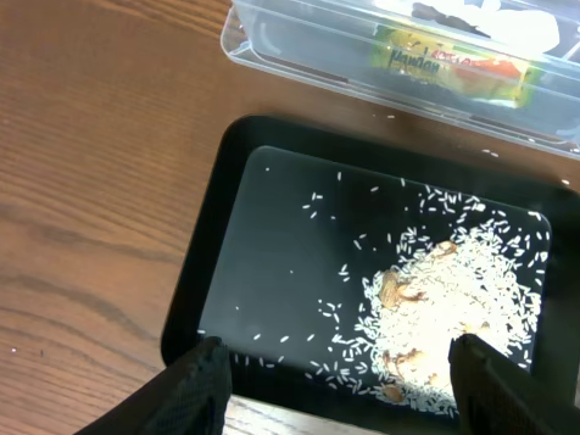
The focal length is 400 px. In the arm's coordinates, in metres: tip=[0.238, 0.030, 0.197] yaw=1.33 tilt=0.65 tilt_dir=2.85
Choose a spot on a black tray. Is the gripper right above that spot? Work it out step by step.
Black tray: at (266, 269)
Where the gripper would land: (322, 312)
Offset right in the picture ≈ -0.044 m
Offset up in the picture ≈ 0.031 m
Picture right, in the arm's axes = (cos(yaw), sin(yaw)) = (cos(1.33), sin(1.33)) = (0.238, 0.971)
Picture up, in the arm's axes = (-sin(yaw), cos(yaw)) = (-0.971, 0.238)
Move = offset right * picture right + offset up * picture up = -0.044 * (0.238, 0.971) + 0.031 * (-0.971, 0.238) = (-0.041, -0.035) m
New position = tip + move = (0.238, 0.030) + (-0.041, -0.035) = (0.197, -0.005) m
Distance to move = sqrt((-0.041)^2 + (-0.035)^2) = 0.054 m
Lined up (within 0.02 m)? 0.054 >= 0.02, so no
